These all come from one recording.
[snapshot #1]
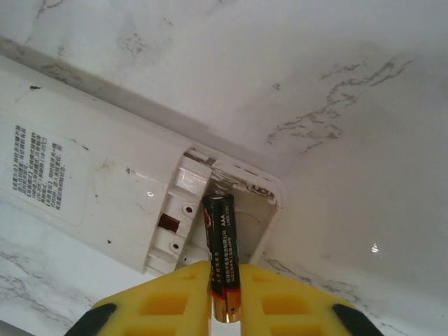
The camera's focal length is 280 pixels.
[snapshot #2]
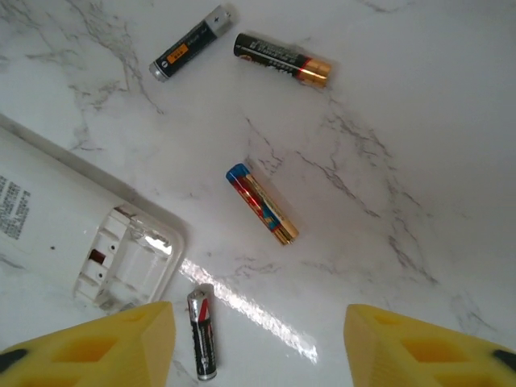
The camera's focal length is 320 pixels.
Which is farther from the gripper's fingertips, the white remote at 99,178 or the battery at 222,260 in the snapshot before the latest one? white remote
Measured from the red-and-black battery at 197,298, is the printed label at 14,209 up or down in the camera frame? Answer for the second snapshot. up
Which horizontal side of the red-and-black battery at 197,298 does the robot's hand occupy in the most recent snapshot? right
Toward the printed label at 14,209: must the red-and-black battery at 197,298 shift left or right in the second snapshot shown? left
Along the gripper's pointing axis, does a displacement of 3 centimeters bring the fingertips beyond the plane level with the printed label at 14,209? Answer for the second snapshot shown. No
